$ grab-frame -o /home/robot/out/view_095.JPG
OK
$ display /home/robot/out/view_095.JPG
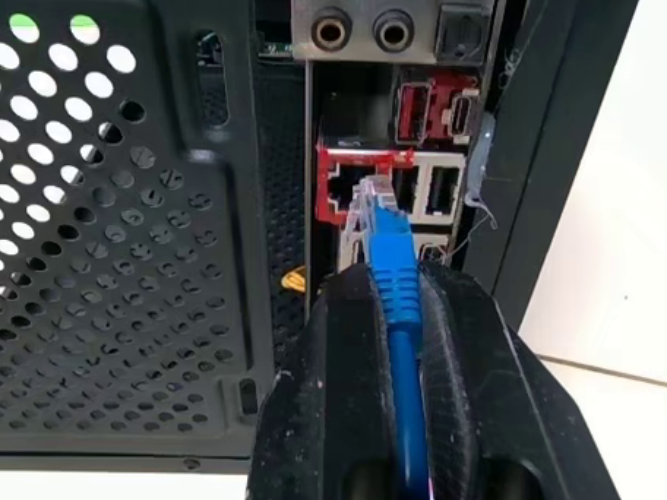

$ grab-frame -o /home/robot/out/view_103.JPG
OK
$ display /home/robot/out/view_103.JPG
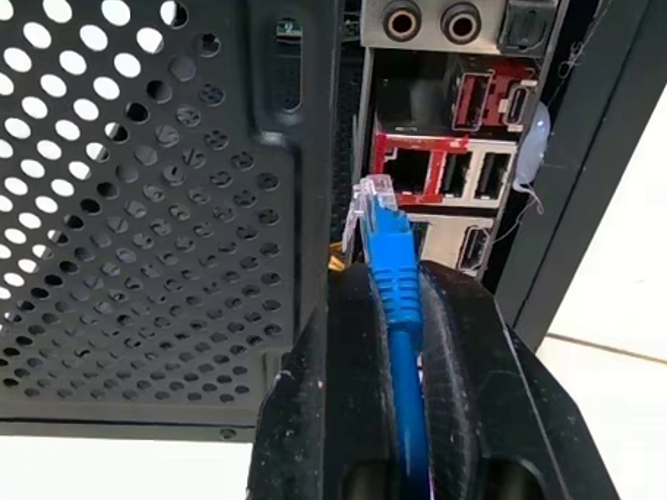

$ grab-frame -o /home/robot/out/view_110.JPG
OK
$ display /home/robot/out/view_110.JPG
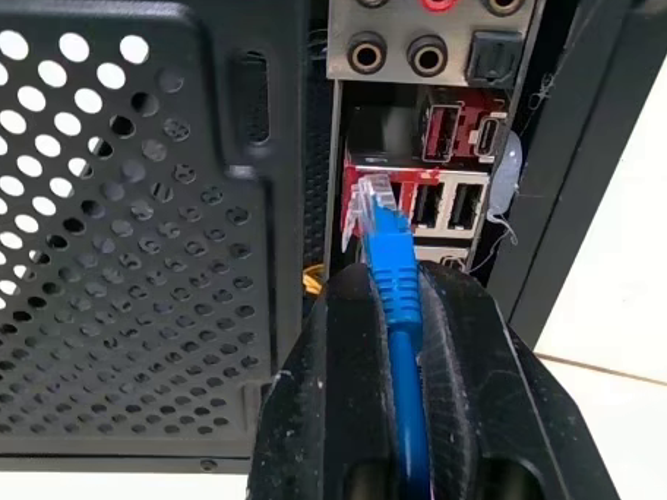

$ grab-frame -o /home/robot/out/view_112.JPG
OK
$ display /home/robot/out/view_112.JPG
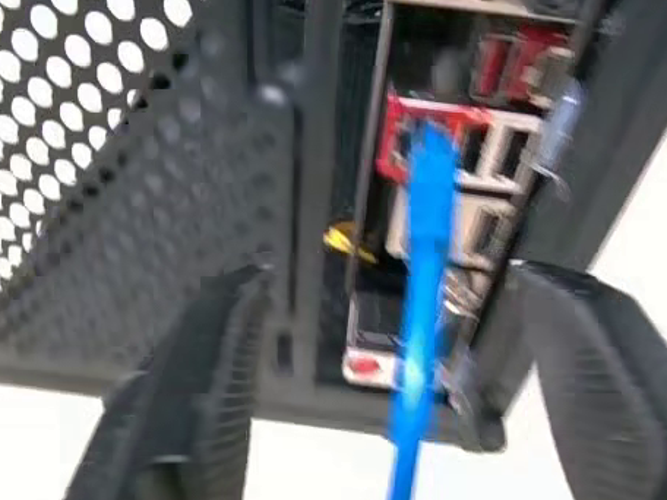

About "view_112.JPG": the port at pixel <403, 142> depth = 12.3 cm.
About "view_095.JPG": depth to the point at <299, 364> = 7.1 cm.
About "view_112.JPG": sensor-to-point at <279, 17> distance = 10.5 cm.
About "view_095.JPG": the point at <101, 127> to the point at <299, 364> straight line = 7.1 cm.
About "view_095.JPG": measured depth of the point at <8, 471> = 19.8 cm.
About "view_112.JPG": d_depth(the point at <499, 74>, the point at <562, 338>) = 2.9 cm.
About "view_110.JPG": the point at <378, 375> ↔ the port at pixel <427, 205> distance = 7.7 cm.
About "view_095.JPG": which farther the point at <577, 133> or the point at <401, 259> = The point at <577, 133>.
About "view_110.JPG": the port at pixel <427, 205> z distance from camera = 13.6 cm.
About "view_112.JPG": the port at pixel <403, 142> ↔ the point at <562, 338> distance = 5.6 cm.
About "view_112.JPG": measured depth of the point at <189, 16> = 10.5 cm.
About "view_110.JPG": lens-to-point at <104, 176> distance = 12.1 cm.
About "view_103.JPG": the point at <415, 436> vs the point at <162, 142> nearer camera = The point at <415, 436>.
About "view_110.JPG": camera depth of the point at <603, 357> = 25.7 cm.
